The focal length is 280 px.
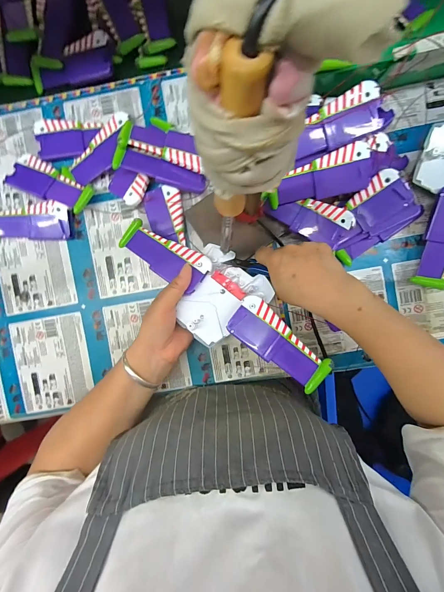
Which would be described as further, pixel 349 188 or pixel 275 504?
pixel 349 188

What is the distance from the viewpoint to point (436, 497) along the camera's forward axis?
8.82 inches

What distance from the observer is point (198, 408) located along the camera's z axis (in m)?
0.295

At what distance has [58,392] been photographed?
1.328ft

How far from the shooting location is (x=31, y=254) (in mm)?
398

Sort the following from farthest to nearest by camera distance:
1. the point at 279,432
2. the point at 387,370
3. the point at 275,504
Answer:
1. the point at 387,370
2. the point at 279,432
3. the point at 275,504

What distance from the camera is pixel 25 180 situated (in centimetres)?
37.4

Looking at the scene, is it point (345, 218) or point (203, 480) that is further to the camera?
point (345, 218)

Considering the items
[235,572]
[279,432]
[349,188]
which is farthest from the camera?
[349,188]

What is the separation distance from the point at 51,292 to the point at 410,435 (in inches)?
18.75

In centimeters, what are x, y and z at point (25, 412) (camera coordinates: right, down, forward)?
(-28.6, 17.0, 40.4)

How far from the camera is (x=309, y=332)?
38.6 centimetres

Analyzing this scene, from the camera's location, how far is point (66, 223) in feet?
1.248

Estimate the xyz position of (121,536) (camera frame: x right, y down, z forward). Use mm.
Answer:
(-72, 171, 197)

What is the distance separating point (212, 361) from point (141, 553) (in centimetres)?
22.6

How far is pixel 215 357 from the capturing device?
39.3cm

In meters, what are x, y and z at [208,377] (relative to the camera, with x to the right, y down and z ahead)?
(-0.019, 0.117, 0.395)

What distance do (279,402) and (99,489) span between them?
0.186 m

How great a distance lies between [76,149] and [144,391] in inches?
13.32

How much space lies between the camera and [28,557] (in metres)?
0.198

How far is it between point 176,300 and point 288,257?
0.451ft

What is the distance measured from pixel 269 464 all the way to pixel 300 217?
0.277 m

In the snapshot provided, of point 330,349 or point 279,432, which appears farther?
point 330,349
